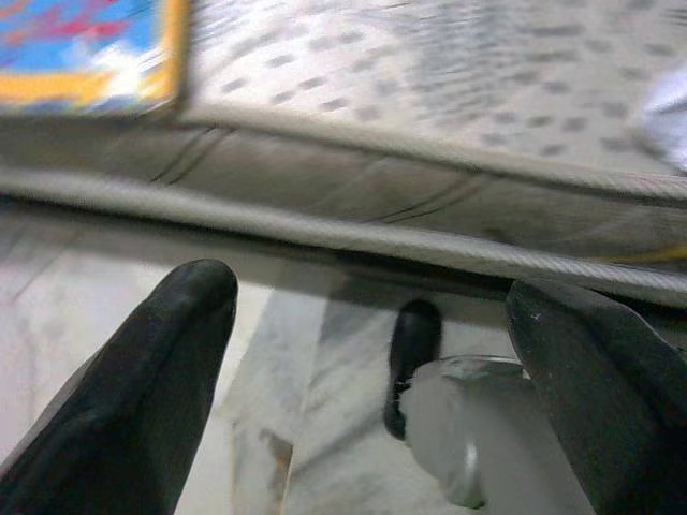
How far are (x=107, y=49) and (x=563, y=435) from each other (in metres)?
0.276

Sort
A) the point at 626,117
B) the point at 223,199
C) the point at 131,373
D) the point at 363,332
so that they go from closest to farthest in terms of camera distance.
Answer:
the point at 131,373 → the point at 626,117 → the point at 223,199 → the point at 363,332

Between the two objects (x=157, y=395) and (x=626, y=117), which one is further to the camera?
(x=626, y=117)

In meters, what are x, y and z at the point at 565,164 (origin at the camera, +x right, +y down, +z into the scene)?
(0.112, -0.048, 0.221)

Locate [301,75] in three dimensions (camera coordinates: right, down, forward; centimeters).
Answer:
(-2.5, -10.1, 23.9)

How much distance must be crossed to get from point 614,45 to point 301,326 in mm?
523

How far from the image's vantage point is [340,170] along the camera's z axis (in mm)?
247

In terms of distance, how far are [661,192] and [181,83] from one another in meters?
0.256

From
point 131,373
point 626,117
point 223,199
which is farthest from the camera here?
point 223,199

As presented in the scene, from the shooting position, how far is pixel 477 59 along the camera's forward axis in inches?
9.00

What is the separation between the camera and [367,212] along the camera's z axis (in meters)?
0.275

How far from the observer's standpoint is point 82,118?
0.248 m

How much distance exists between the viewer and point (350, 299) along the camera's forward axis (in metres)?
0.652

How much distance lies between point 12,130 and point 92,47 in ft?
0.291

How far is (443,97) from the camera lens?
0.229 meters

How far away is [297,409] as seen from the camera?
646mm

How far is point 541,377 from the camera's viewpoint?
8.9 centimetres

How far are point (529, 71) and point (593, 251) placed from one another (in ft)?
0.378

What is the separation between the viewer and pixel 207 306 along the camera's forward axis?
3.28 inches

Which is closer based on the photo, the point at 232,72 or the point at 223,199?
the point at 232,72

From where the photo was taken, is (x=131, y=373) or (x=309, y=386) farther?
(x=309, y=386)

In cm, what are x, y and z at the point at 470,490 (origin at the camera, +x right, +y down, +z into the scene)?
(6.5, 12.2, 22.6)

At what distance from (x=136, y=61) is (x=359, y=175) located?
0.136 meters
